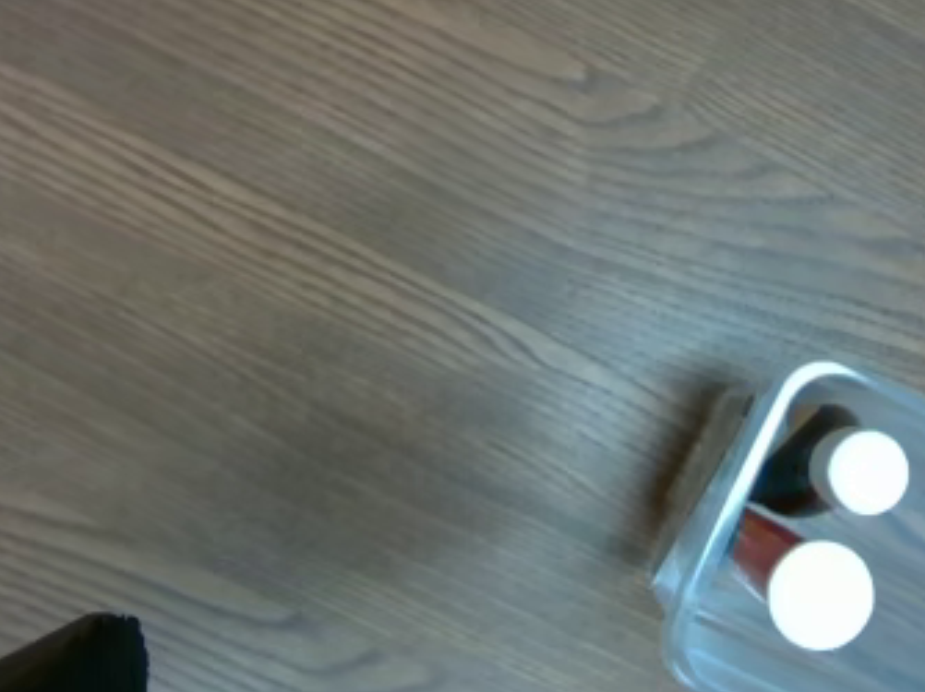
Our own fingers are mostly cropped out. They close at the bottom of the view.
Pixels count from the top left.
Is the white cap at (823, 585) beyond where the jaws end up after a 80 mm advance along their pointing direction?
Options: Yes | No
Answer: Yes
Must the end effector translate rightward to align with the white cap at (823, 585)?
Options: Yes | No
Answer: Yes
